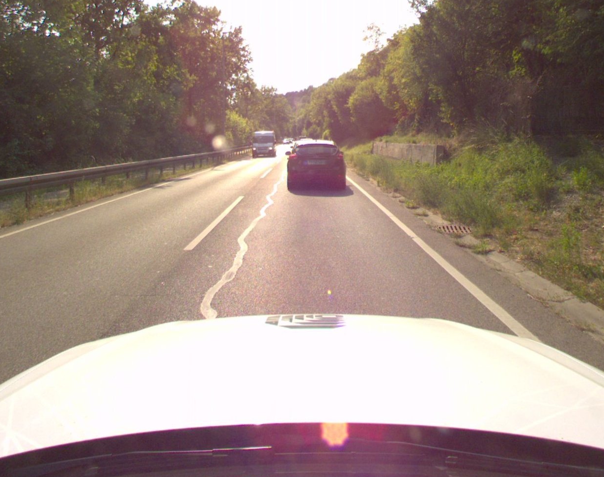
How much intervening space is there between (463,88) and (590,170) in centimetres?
948

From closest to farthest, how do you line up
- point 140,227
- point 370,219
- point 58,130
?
point 140,227 < point 370,219 < point 58,130

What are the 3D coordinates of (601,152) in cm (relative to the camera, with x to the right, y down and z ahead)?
(714, -202, 1124)

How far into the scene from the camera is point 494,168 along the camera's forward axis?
1135 centimetres

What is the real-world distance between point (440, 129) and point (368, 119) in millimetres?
21018

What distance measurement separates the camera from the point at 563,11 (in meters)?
10.9

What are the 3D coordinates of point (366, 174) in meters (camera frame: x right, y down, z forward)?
(2.61, -2.58, 19.13)

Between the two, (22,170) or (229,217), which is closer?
(229,217)

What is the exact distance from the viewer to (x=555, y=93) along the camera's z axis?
12.4 m

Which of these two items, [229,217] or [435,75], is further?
[435,75]

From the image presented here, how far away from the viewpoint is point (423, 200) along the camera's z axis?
1078 cm

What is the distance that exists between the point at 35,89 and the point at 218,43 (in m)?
29.5

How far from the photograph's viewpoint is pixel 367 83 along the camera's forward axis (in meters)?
45.5

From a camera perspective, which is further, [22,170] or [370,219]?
[22,170]

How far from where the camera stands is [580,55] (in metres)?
10.4

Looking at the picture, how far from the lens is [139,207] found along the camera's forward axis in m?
10.9

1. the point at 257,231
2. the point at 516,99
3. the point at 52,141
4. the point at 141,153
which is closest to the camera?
the point at 257,231

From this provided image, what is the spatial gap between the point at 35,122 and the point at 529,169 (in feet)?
51.7

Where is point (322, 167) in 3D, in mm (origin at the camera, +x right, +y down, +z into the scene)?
(596, -2046, 13611)

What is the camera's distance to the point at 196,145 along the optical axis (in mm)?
39996

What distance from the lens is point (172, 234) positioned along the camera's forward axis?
308 inches

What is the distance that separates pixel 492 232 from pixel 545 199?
2471mm

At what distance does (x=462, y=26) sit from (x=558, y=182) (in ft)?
30.5
